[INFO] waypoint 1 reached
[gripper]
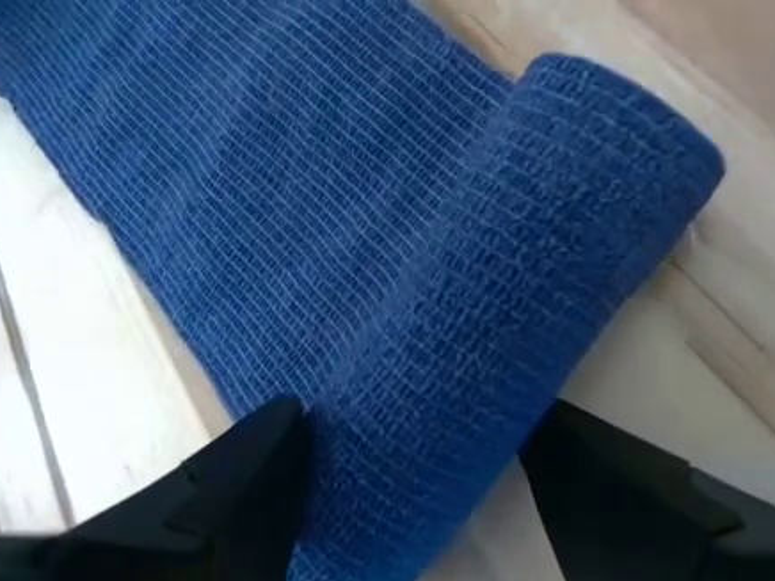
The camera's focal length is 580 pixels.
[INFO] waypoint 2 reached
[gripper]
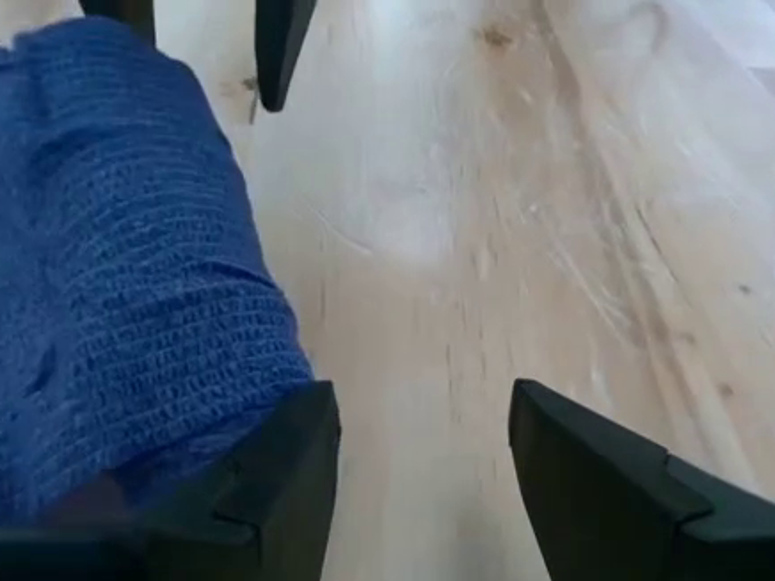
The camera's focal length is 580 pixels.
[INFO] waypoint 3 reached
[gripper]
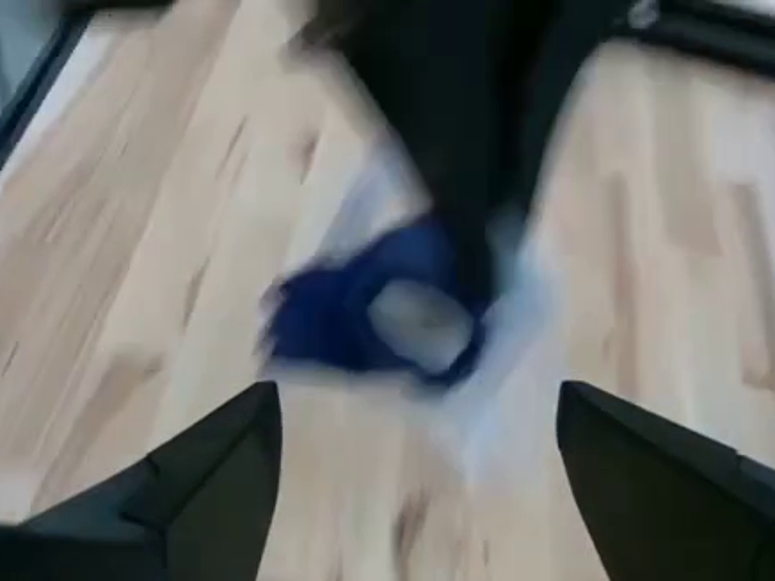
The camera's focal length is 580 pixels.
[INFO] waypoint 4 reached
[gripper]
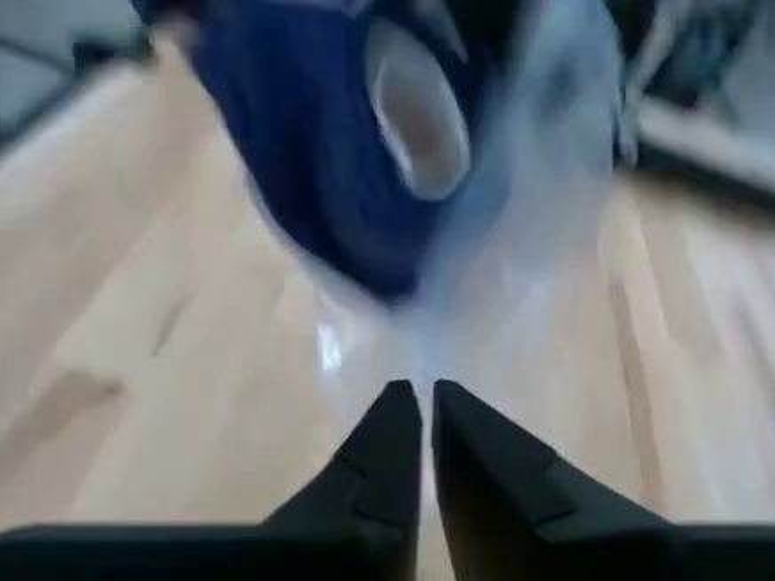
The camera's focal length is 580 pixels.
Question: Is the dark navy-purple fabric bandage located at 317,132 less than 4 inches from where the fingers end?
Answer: yes

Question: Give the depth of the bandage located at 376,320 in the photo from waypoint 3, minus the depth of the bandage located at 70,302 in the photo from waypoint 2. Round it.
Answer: 2 inches

